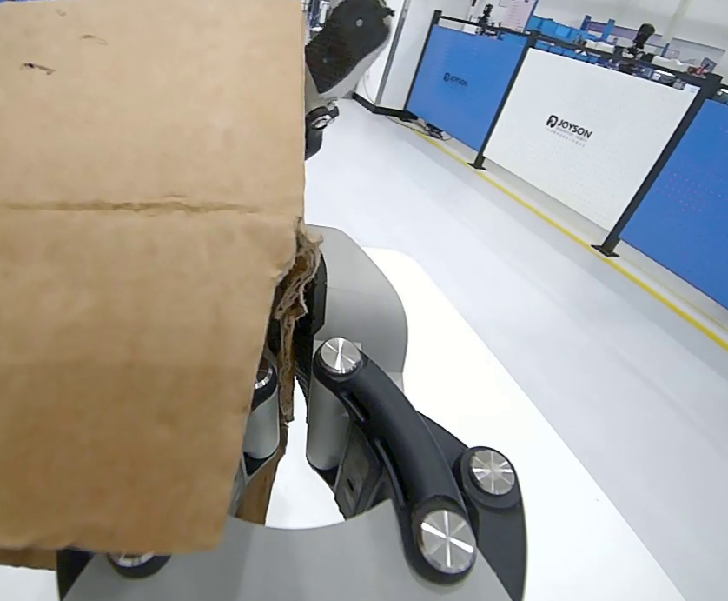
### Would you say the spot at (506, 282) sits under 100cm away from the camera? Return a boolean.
False

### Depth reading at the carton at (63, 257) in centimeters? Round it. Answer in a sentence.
The depth is 5cm.

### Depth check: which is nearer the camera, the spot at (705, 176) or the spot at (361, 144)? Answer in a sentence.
The closer one is the spot at (705, 176).

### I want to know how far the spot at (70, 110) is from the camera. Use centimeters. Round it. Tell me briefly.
About 7cm.

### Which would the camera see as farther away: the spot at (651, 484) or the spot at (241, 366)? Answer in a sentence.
The spot at (651, 484) is further.

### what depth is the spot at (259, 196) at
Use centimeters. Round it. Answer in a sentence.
The spot at (259, 196) sits about 6cm away.

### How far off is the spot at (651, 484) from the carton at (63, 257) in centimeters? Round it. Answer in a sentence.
They're about 171cm apart.

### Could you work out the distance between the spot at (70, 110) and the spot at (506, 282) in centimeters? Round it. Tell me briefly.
~219cm

